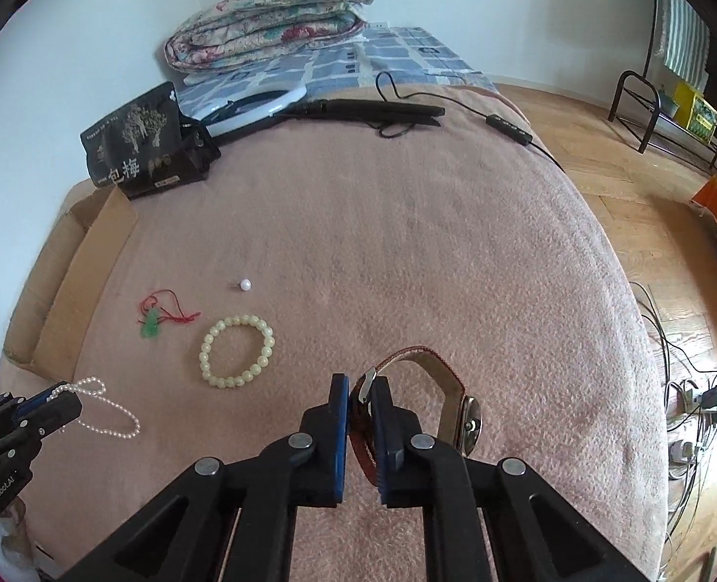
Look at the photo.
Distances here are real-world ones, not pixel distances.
- distance from the spot at pixel <282, 72> to the spot at pixel <411, 156>: 0.614 meters
- the spot at pixel <408, 122> observed depth: 0.347 meters
- sensor-to-spot at pixel <106, 366> distance: 0.210 meters
